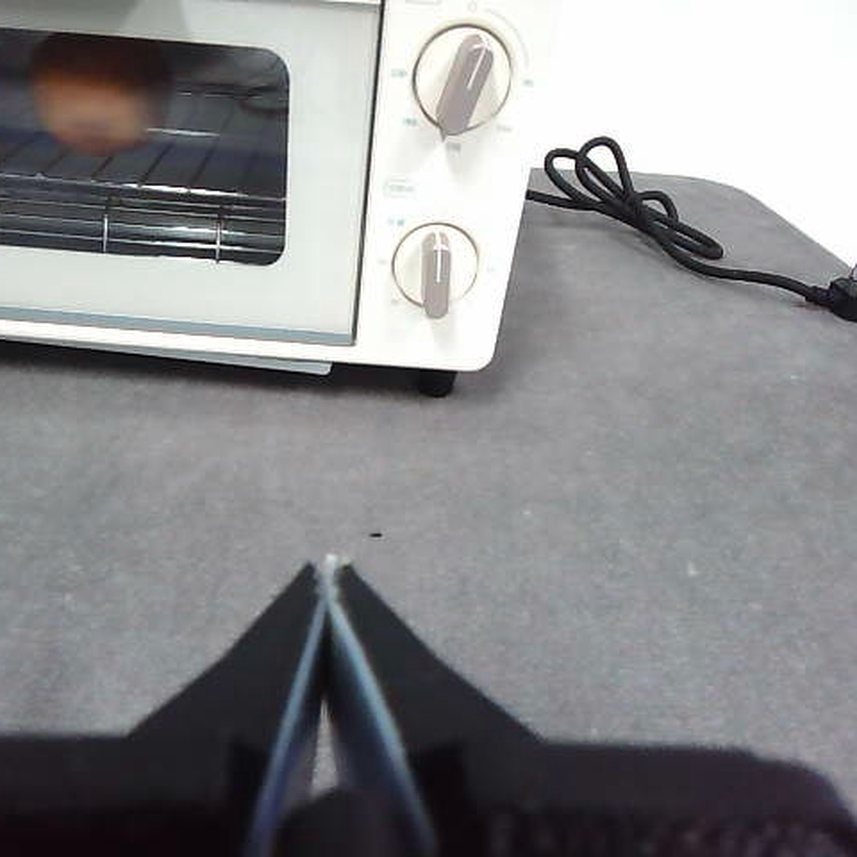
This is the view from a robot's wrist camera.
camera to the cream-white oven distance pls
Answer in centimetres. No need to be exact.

34

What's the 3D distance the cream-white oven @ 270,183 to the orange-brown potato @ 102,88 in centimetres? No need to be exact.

7

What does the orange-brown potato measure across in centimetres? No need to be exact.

5

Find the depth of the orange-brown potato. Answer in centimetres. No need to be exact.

32

